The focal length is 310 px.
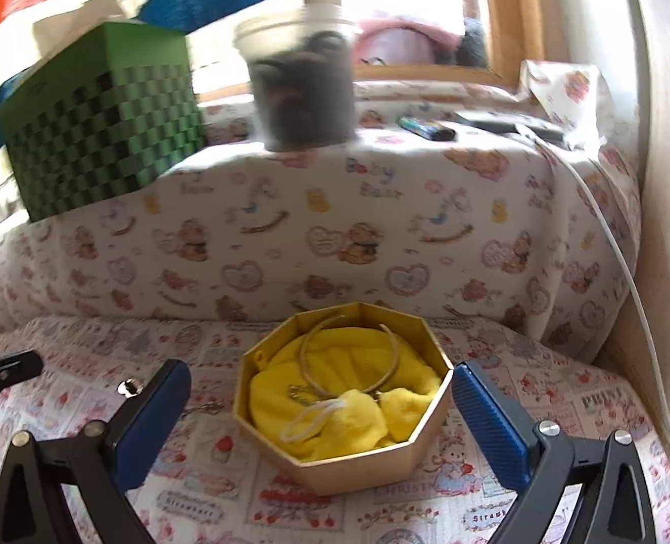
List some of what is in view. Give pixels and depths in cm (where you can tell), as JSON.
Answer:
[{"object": "dark-filled plastic tub", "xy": [304, 84], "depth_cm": 18.0}, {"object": "green checkered box", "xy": [107, 134], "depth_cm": 15.5}, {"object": "raised ledge", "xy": [325, 235], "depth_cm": 22.2}, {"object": "gold octagonal box", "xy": [325, 462], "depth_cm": 11.5}, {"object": "thin gold bangle", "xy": [350, 336]}, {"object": "white cable", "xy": [634, 289]}]

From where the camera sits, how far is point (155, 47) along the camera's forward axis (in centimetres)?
17.0

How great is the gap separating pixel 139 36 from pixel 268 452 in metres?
0.294

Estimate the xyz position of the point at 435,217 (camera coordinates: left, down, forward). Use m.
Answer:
(-0.069, -0.037, 0.201)

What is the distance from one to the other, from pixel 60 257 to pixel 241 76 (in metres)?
0.290

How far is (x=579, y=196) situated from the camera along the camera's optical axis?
0.180 metres

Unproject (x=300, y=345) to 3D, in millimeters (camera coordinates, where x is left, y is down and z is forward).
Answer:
(23, 51, 210)

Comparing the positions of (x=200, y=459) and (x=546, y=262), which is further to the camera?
(x=546, y=262)

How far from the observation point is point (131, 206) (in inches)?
8.27

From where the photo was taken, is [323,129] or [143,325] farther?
[143,325]

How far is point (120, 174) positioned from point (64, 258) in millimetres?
163

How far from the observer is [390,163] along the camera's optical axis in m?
0.186

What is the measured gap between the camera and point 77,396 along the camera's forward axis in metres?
0.185

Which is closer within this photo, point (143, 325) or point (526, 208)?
point (526, 208)

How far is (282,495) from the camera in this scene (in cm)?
13.7

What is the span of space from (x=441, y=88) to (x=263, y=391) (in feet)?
0.994

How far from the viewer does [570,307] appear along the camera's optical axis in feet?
0.807

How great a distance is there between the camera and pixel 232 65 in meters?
0.251
